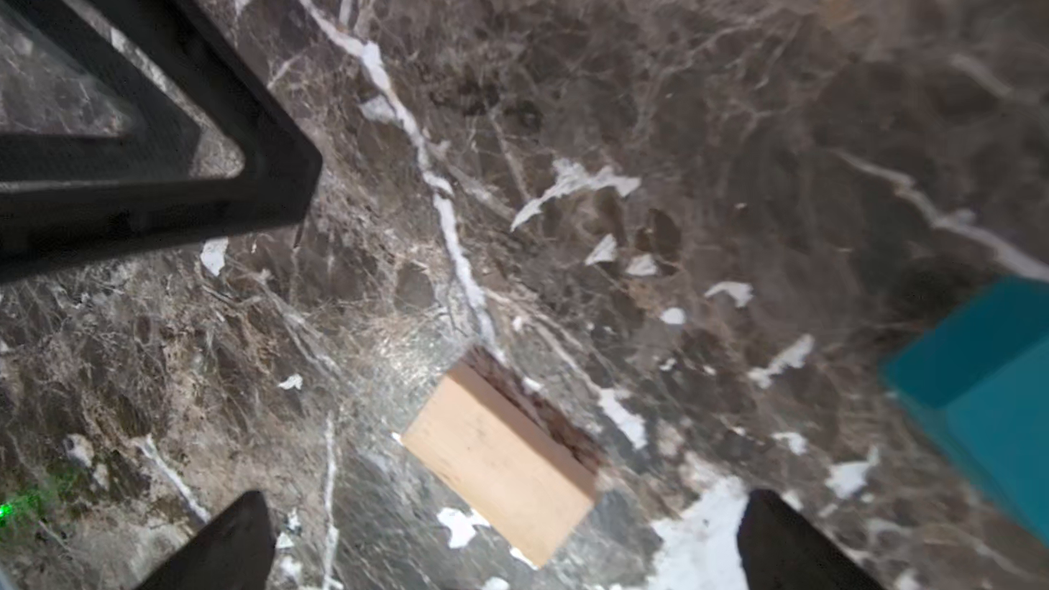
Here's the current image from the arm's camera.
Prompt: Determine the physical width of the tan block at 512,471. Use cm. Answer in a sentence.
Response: The physical width of the tan block at 512,471 comes out to 3.2 cm.

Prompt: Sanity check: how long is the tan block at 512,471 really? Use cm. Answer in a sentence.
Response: Judging from the image, the tan block at 512,471 is about 5.9 cm long.

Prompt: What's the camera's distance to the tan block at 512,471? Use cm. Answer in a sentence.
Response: Looking through the camera, the tan block at 512,471 is about 15.4 cm away.

